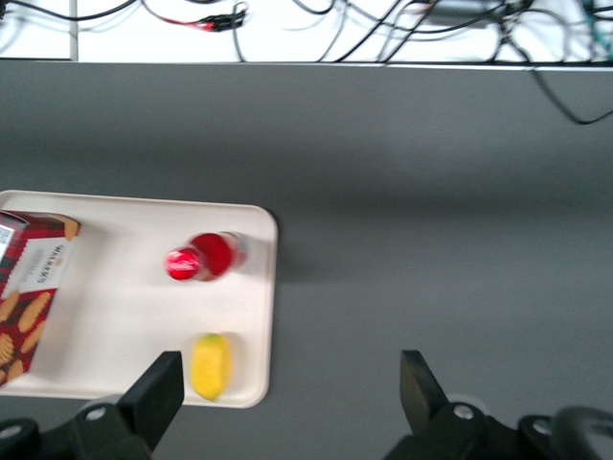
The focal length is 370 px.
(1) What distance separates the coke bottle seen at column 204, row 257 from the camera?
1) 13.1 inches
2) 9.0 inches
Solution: 1
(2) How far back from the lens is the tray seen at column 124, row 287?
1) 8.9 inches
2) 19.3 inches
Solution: 2
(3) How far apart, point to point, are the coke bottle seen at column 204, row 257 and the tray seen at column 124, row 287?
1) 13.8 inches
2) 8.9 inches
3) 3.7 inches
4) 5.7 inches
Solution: 2
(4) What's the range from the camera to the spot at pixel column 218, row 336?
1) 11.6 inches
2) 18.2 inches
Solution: 2
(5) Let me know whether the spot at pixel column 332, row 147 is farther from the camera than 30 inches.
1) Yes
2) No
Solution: 2
